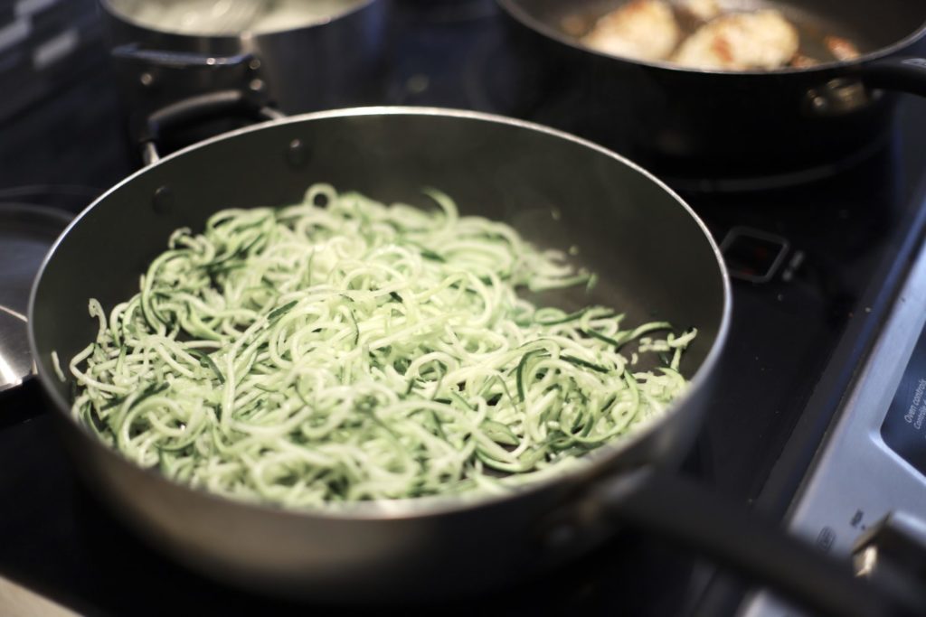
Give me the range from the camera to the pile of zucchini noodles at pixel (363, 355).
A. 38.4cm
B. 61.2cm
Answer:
B
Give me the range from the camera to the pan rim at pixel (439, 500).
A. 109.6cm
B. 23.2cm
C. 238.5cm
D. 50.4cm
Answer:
D
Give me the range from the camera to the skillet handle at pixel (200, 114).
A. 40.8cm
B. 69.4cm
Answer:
B
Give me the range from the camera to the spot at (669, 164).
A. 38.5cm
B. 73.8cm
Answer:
B
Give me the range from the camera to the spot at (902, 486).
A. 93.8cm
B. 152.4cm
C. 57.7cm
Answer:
C
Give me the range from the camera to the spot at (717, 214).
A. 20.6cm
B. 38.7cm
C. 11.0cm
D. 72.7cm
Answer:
D
